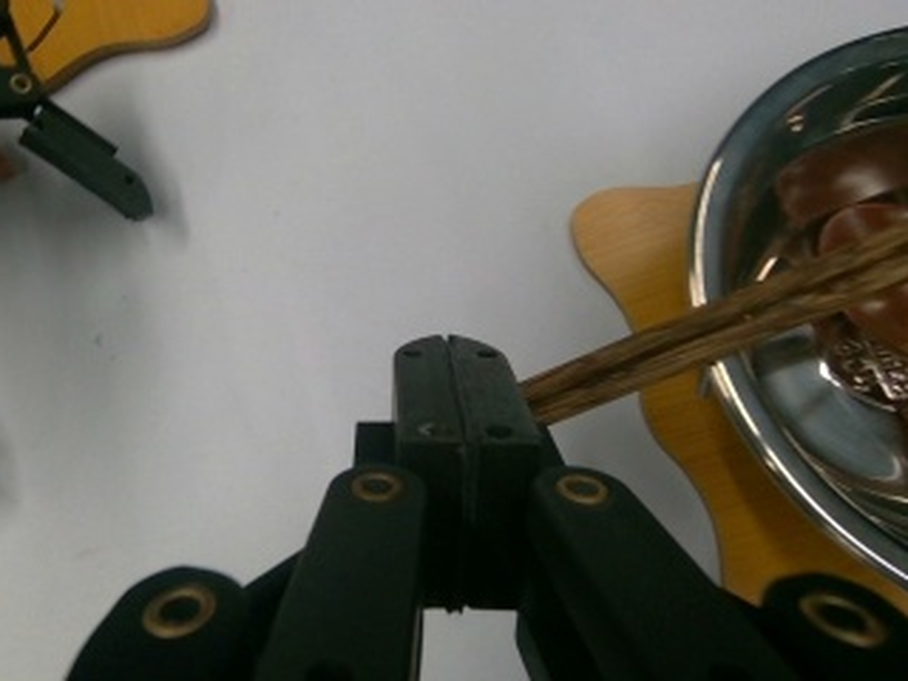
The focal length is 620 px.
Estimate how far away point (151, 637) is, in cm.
5.1
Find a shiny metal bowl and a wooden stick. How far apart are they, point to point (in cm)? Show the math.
Shiny metal bowl: pixel (872, 461), depth ≈ 15.8 cm
Wooden stick: pixel (815, 290), depth ≈ 12.1 cm
Difference across the image ≈ 5.8 cm
Depth difference = 15.8 - 12.1 = 3.7 cm
Straight-line distance = √(difference across the image² + depth difference²) = √(5.8² + 3.7²) = 6.9 cm
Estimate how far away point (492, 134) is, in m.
0.204
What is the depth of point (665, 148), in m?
0.196
